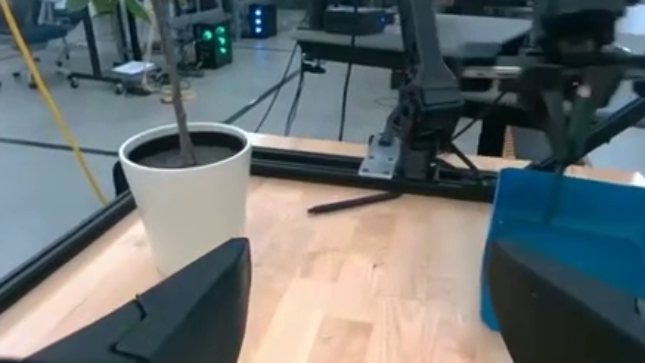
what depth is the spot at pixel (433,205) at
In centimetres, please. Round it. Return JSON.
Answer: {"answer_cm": 67}
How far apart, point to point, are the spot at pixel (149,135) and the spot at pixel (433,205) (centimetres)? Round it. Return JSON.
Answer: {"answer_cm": 38}
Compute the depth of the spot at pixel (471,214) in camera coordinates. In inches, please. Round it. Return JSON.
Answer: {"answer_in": 25}
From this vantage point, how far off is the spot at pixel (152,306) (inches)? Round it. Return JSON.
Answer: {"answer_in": 3}
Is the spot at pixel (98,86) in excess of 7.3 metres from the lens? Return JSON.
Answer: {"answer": false}
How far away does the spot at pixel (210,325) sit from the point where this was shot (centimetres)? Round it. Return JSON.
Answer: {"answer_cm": 8}
